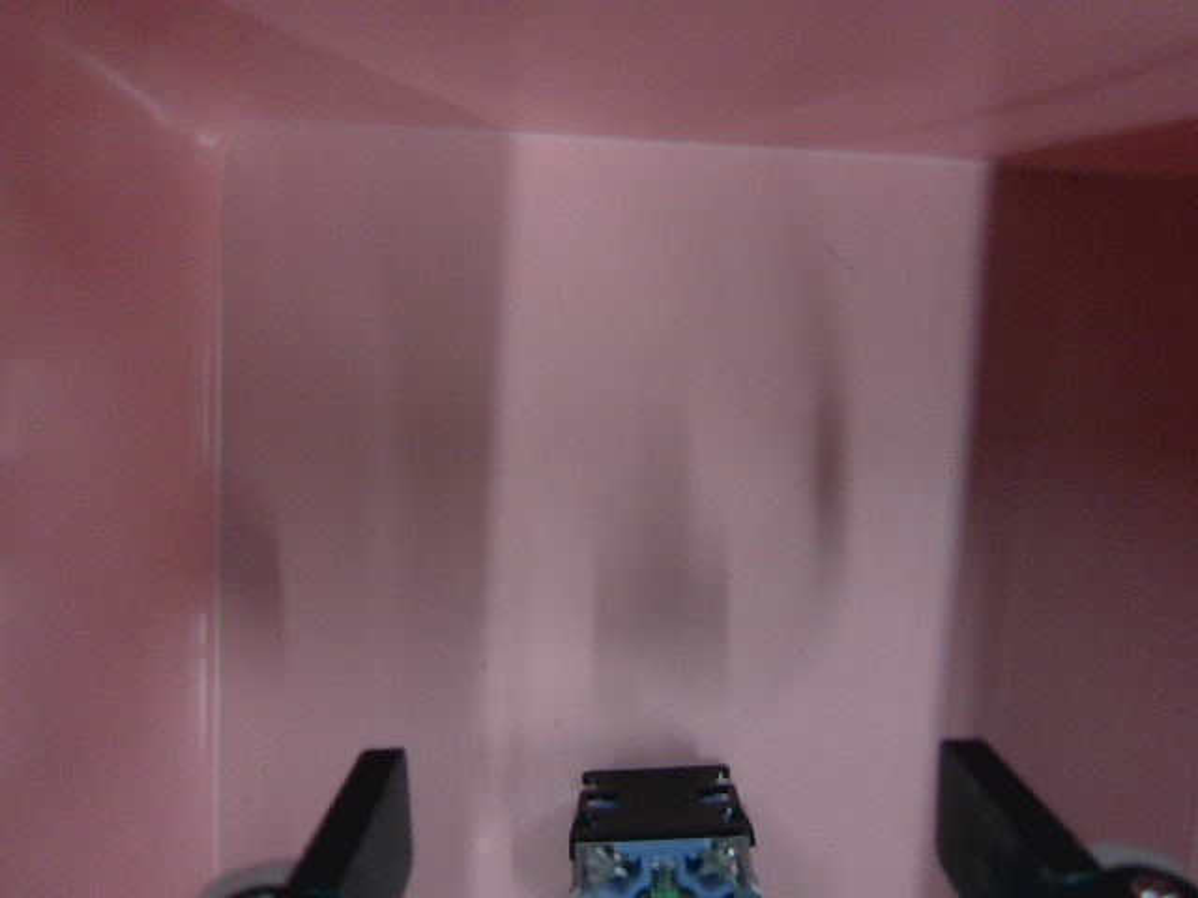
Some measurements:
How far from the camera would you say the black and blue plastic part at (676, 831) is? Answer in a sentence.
It's 0.161 meters away.

